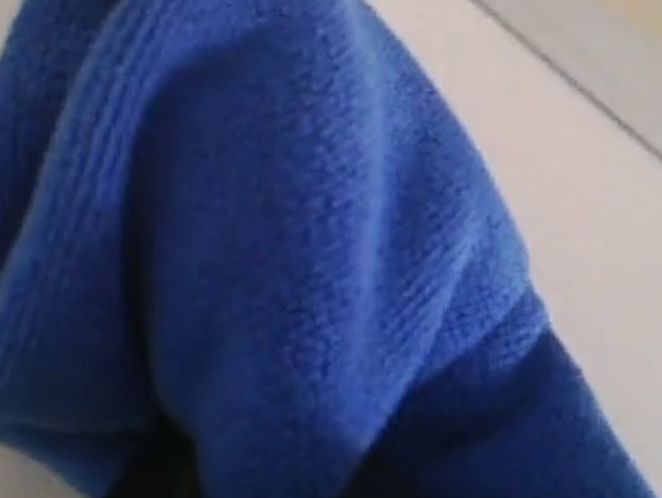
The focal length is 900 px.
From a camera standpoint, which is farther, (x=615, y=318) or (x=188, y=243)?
(x=615, y=318)

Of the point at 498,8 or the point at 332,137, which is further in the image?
the point at 498,8

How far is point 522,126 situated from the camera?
154 mm

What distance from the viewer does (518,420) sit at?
0.123 meters

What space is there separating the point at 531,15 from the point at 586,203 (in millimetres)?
33

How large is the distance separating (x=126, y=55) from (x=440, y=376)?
0.057m

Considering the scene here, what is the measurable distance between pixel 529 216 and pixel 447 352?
0.042 meters

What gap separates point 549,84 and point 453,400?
6.3cm

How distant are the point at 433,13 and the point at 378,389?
7.3 centimetres

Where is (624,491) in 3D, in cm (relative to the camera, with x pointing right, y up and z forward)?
(3.9, -3.2, 12.3)

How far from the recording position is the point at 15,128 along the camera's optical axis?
0.108 meters

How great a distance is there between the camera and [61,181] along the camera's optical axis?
0.333ft

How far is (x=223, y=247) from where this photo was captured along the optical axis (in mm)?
103

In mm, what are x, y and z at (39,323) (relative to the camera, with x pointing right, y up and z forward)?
(-34, -9, 104)

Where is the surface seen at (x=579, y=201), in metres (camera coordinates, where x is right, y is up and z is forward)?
(0.042, 0.008, 0.155)

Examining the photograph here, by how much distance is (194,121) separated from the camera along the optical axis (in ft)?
0.346

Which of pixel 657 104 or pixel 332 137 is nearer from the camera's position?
pixel 332 137

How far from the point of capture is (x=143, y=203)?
0.106 meters

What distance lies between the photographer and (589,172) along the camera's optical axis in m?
0.156

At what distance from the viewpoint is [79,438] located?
11.9 centimetres

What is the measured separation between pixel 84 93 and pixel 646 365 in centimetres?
10.4
